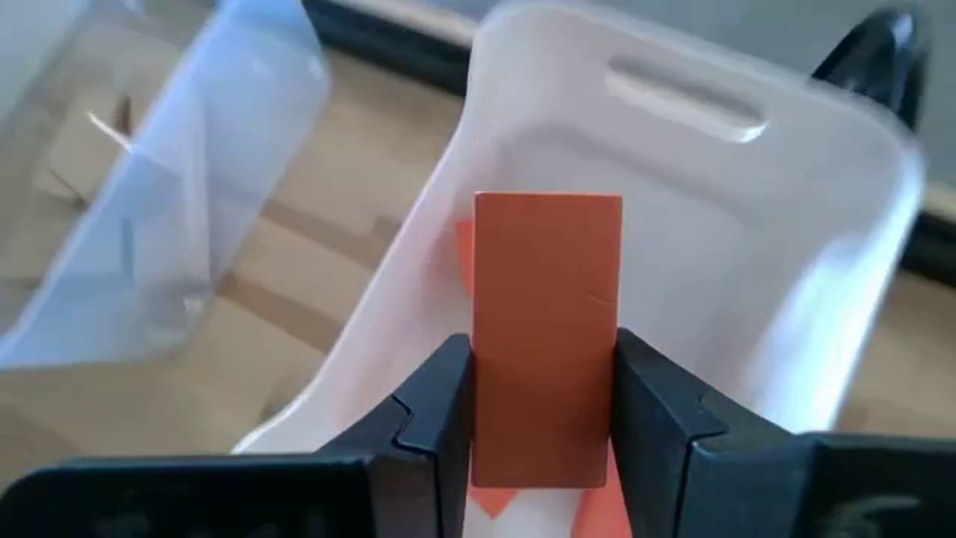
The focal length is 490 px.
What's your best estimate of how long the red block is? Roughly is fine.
roughly 0.05 m
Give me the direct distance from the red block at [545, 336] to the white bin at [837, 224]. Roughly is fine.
roughly 0.12 m
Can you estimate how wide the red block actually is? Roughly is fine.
roughly 0.03 m
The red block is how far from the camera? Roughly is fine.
roughly 0.09 m
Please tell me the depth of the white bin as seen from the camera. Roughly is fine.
roughly 0.16 m
